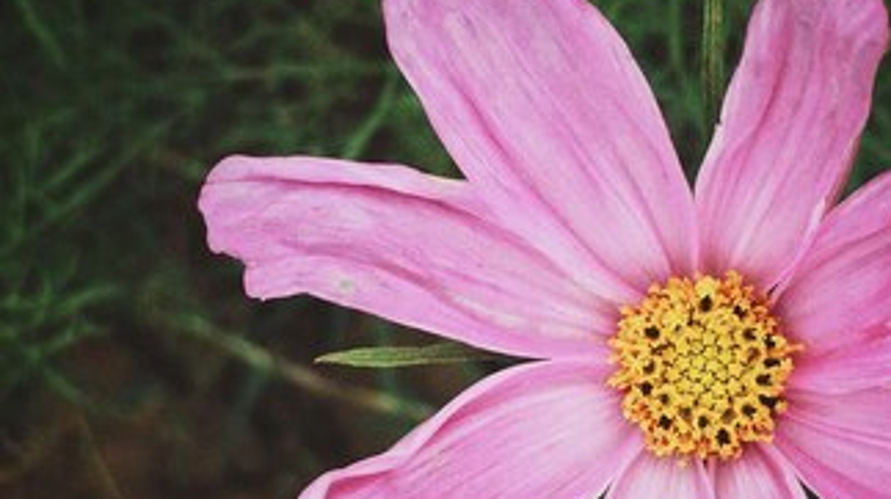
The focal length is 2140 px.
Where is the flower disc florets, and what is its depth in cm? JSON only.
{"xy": [702, 368], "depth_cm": 16.2}
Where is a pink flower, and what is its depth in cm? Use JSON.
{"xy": [691, 381], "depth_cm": 16.2}
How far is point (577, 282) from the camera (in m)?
0.164
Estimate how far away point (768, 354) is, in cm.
16.2
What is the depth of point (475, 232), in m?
0.160
